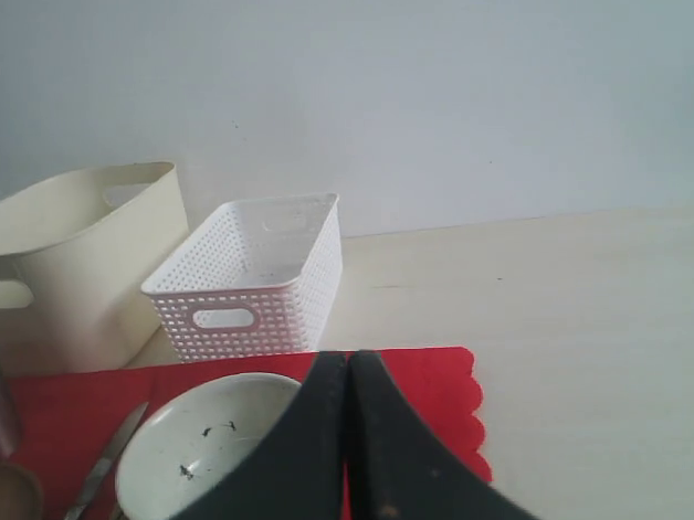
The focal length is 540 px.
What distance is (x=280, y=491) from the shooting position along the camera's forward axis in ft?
0.224

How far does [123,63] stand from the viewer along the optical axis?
2.121ft

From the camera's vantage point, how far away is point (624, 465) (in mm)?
351

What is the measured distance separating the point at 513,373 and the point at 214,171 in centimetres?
45.2

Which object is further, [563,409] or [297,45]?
[297,45]

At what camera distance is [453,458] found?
0.255 ft

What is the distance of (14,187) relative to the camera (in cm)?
74.7

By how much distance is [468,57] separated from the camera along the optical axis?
0.604 meters

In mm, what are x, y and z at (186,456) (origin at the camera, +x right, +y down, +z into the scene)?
(-112, 137, 389)

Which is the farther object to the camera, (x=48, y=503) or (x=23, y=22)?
(x=23, y=22)

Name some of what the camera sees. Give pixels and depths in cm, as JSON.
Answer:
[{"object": "white bowl", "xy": [196, 437], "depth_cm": 40.1}, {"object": "cloth", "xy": [434, 381], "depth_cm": 42.8}]

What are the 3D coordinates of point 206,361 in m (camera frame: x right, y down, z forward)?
(-0.127, 0.091, 0.496)

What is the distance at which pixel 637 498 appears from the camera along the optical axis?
0.329 meters

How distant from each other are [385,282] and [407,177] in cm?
15.8

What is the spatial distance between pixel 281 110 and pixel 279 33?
0.088 metres

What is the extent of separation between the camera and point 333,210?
580 millimetres

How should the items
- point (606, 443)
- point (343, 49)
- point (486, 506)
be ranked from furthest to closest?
point (343, 49)
point (606, 443)
point (486, 506)

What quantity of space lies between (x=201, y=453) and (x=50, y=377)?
212 millimetres
